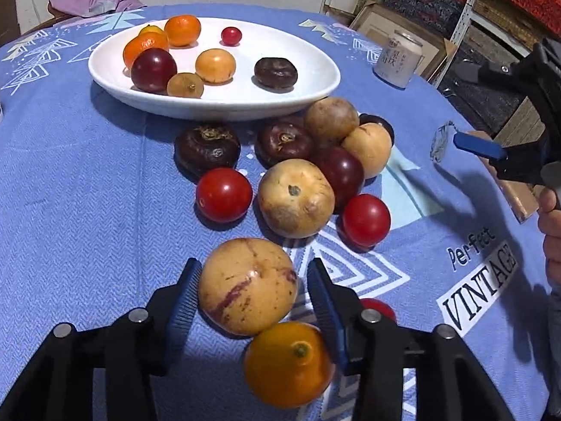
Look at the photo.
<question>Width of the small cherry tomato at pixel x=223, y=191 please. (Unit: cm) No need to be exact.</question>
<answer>Approx. 3 centimetres</answer>
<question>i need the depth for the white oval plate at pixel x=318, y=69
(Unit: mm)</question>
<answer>Approx. 267 millimetres</answer>
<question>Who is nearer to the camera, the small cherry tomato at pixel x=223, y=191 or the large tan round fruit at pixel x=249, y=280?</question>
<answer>The large tan round fruit</answer>
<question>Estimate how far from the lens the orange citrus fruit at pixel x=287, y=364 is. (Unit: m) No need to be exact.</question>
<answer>Approx. 0.08 metres</answer>
